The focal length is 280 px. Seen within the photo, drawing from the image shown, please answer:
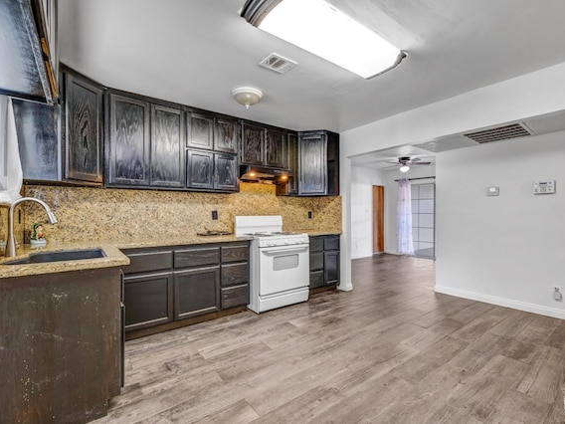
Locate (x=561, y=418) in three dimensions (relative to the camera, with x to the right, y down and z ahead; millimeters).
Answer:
(1656, 1225, 1621)

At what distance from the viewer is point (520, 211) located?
348cm

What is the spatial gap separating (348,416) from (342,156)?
11.3 ft

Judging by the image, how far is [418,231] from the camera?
7681 mm

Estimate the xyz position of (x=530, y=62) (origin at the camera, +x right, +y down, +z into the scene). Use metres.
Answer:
(2.02, -1.22, 2.23)

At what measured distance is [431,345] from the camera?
249cm

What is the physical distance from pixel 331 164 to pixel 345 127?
579 millimetres

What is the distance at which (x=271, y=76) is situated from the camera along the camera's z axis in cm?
249

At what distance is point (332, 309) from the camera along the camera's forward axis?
3464 mm

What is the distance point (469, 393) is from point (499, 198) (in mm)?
2836

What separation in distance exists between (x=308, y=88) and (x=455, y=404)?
2758 mm

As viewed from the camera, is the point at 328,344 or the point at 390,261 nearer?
the point at 328,344

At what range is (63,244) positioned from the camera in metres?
2.51

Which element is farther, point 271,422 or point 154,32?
point 154,32

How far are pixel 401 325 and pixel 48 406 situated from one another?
9.52 feet

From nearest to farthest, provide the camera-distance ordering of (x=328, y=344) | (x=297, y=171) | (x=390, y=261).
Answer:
1. (x=328, y=344)
2. (x=297, y=171)
3. (x=390, y=261)

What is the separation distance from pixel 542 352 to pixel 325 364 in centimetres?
190

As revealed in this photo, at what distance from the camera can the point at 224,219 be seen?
383 centimetres

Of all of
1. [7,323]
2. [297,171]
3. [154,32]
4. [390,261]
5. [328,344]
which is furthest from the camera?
[390,261]

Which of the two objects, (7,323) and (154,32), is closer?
(7,323)

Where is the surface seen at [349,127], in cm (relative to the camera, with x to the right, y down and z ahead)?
(99, -123, 404)

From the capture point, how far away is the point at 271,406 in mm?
1724

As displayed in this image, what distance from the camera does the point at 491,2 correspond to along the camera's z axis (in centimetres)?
162
